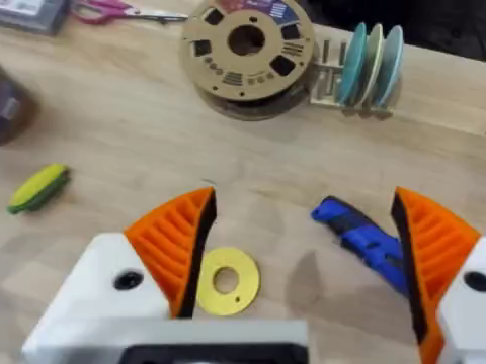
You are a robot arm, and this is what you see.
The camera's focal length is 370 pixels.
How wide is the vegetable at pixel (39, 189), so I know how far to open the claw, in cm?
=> My estimate is 4.0 cm.
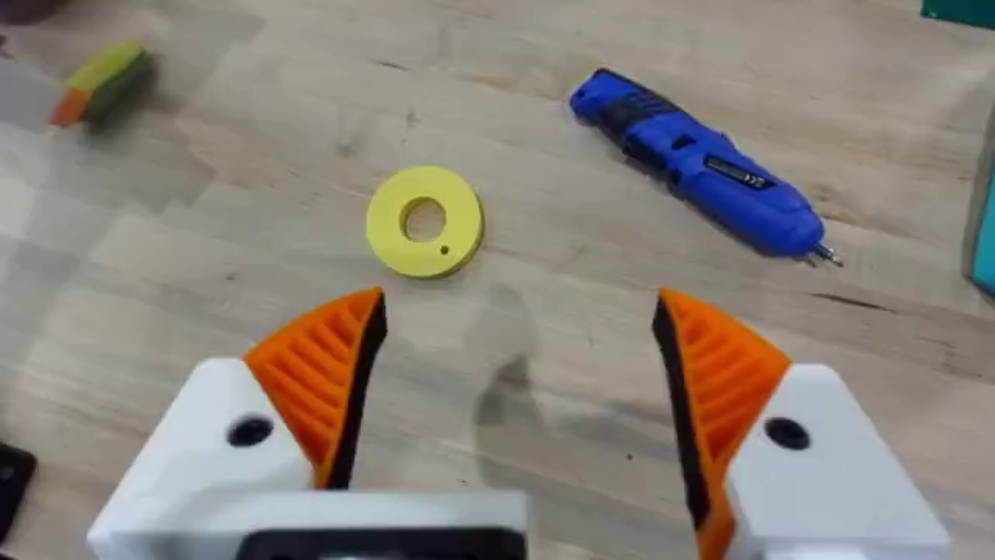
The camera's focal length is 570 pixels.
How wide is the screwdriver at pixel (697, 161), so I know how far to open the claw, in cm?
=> My estimate is 5.0 cm.
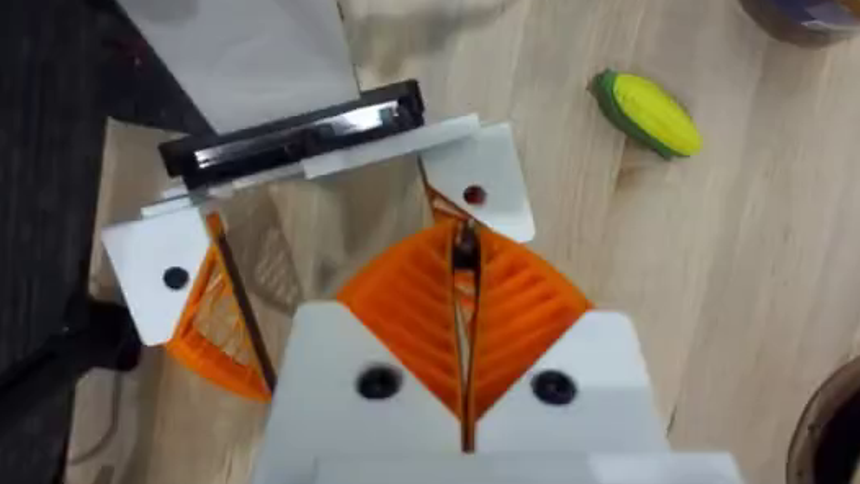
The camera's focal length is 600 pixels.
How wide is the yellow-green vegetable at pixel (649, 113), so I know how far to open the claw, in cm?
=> My estimate is 4.0 cm.
